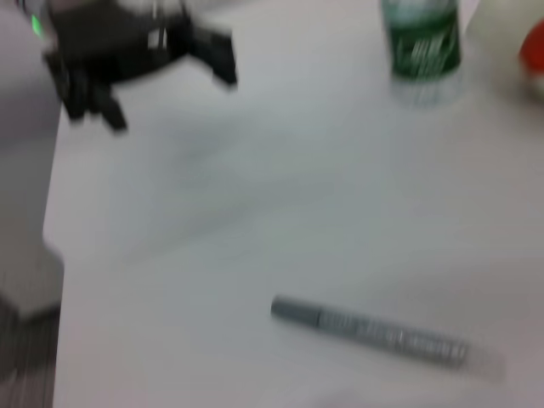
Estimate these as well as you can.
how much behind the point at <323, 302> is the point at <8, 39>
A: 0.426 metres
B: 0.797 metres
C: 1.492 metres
A
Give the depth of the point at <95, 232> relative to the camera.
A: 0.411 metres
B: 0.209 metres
A
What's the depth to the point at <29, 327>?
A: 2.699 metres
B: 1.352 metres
B
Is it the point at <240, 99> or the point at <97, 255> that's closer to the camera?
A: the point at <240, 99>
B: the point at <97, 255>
B
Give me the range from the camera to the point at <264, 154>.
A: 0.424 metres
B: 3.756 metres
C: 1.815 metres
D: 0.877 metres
A
